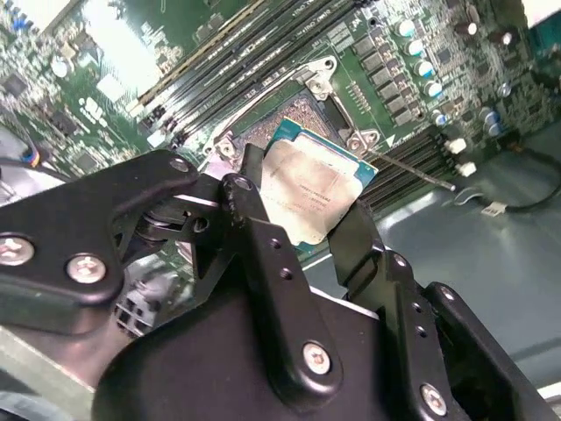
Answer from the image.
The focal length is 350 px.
> How far from point <358, 88> is point <428, 190>?
A: 9.6 cm B: 6.7 cm
A: 9.6 cm
> Where along the depth axis is point <427, 196>, counting from the camera?
A: 15.4 cm B: 25.8 cm
B: 25.8 cm
> Report the depth value at point <543, 160>.
A: 37.0 cm B: 21.3 cm
B: 21.3 cm
> Estimate the distance between the camera and point <428, 190>.
A: 56.2 cm B: 123.2 cm C: 25.6 cm
C: 25.6 cm
